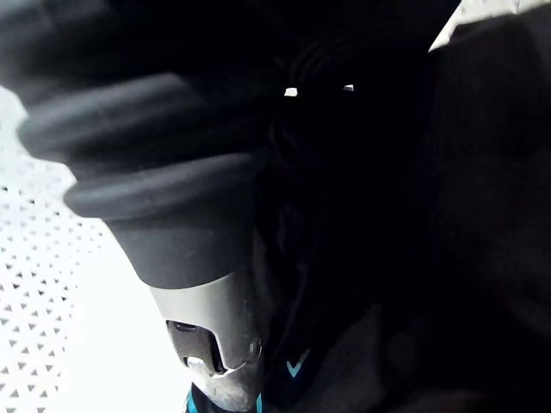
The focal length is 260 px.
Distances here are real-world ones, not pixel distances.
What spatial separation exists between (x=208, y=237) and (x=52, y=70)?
0.130 feet

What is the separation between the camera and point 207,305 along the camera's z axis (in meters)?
0.06

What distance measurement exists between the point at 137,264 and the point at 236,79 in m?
0.05

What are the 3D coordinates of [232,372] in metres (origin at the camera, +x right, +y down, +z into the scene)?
(-0.010, 0.043, 0.072)

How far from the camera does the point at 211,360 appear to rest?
0.225 feet

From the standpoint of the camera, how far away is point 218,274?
0.200 ft

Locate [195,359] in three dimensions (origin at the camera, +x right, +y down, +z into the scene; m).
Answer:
(-0.019, 0.038, 0.068)

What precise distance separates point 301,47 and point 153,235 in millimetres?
59

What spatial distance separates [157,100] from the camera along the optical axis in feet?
0.15

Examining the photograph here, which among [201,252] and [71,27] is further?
[201,252]

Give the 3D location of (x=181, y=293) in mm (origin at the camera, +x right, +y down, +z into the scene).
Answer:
(-21, 18, 62)

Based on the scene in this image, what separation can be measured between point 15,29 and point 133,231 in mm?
39

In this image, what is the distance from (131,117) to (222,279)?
1.51 inches

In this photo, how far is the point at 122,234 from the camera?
0.197 feet

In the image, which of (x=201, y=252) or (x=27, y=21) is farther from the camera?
(x=201, y=252)

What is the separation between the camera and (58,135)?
1.88 inches

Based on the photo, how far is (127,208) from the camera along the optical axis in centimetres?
5.4

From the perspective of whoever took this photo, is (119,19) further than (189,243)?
No

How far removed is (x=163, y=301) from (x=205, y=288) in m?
0.01

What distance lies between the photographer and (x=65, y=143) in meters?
0.05

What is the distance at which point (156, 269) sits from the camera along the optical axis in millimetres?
61
